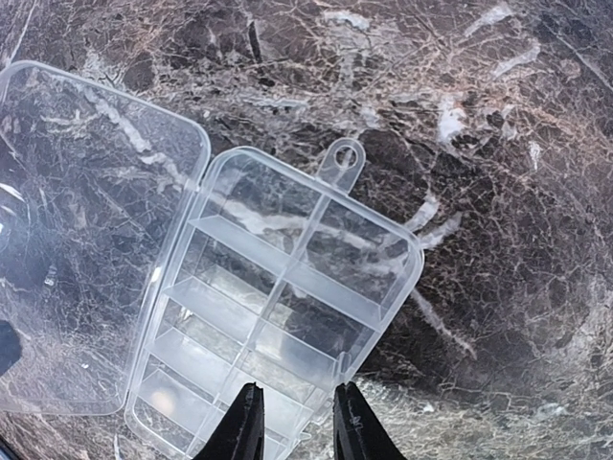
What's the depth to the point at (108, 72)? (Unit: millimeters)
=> approx. 113 mm
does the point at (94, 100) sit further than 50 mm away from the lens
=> yes
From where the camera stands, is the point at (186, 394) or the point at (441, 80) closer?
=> the point at (441, 80)
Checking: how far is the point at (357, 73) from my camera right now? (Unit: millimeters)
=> approx. 93 mm
